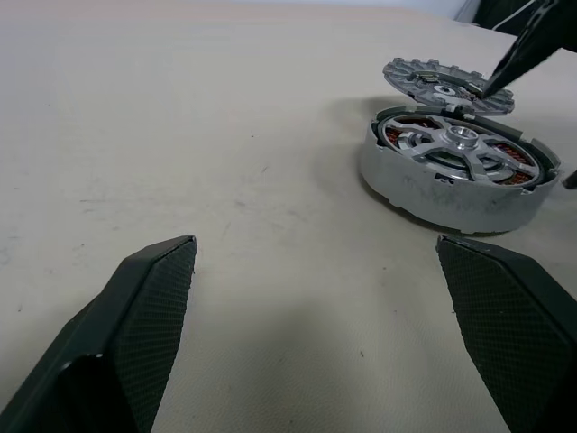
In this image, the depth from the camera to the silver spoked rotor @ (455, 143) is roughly 18.7 centimetres.
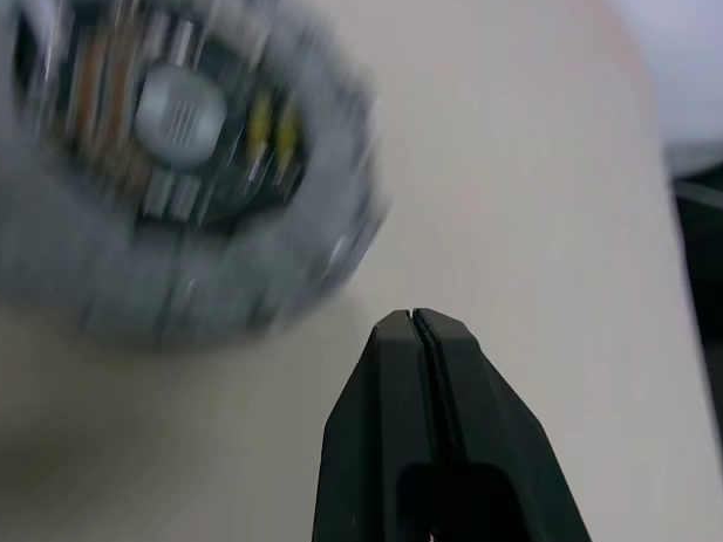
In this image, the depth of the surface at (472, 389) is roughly 6.6 centimetres.
